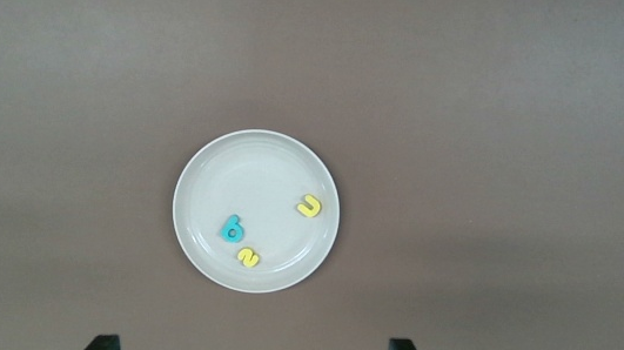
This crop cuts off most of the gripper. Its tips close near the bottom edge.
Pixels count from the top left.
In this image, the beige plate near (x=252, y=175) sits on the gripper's left.
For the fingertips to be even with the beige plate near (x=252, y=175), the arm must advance 40 centimetres.
